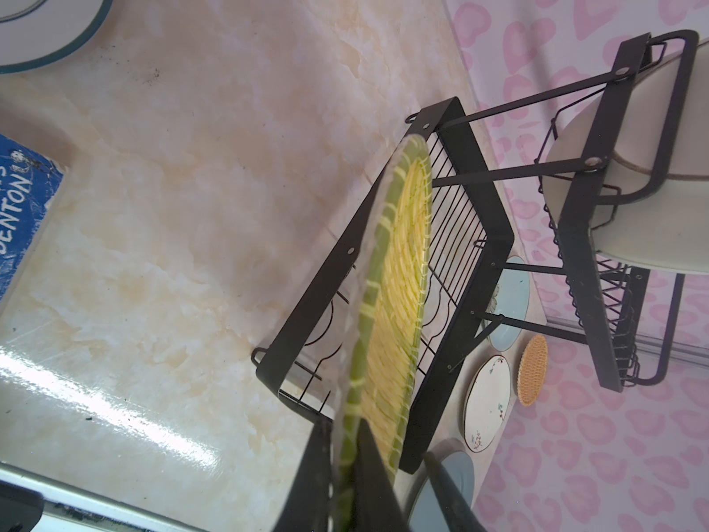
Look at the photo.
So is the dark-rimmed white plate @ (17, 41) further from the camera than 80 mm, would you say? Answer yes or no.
Yes.
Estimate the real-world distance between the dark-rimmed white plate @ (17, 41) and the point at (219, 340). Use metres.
0.255 m.
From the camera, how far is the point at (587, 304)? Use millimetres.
252 mm.
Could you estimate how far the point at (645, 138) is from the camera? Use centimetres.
21.1 cm.
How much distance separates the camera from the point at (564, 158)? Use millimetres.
250 mm.
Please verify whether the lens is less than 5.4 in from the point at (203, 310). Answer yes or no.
No.
